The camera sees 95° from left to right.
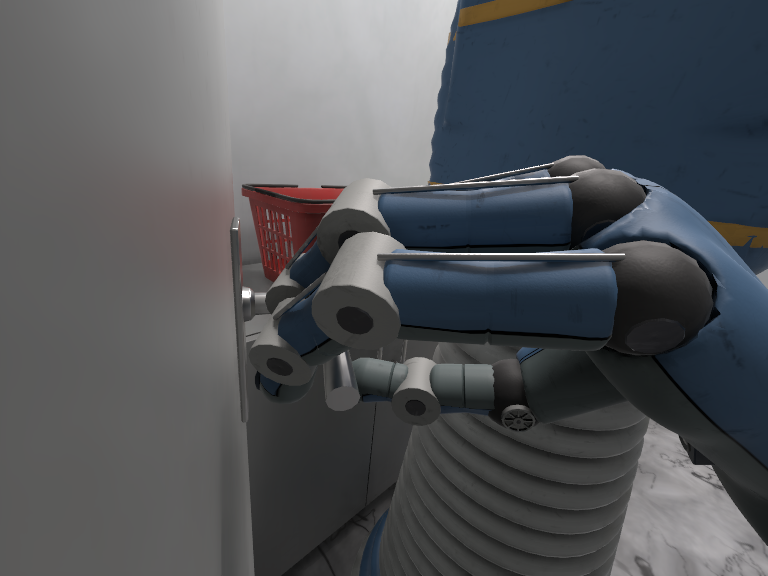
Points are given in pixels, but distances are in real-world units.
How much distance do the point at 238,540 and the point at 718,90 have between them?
19.89 inches

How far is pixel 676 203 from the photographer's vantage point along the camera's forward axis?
0.326ft

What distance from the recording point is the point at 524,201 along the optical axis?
0.358 ft

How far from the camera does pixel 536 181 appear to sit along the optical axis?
0.111 m

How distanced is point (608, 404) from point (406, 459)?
2.096 ft

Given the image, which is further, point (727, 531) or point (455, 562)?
point (727, 531)

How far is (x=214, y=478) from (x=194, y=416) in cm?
4.1

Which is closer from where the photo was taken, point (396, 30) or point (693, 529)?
point (396, 30)

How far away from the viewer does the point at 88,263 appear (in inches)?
1.17

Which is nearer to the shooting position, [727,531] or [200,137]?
[200,137]

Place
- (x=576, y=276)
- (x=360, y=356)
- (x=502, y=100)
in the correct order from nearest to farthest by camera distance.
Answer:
(x=576, y=276), (x=502, y=100), (x=360, y=356)

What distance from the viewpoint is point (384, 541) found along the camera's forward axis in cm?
78.6

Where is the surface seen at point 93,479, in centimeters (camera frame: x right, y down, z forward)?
(-2.4, 1.6, 2.9)

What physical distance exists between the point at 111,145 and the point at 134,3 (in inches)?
0.95

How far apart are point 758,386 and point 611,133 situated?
36.5cm

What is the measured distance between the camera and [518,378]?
18.7 centimetres

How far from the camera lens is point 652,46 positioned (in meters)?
0.334

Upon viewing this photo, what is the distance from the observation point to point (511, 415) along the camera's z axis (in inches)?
7.19

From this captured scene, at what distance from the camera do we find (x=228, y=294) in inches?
7.32

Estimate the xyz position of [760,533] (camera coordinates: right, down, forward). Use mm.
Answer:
(131, 85, 121)

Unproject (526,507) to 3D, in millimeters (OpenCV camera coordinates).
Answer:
(206, 318, 506)

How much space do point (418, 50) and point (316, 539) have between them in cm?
160.1

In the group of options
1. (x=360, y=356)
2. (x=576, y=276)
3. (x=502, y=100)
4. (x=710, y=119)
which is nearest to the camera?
(x=576, y=276)
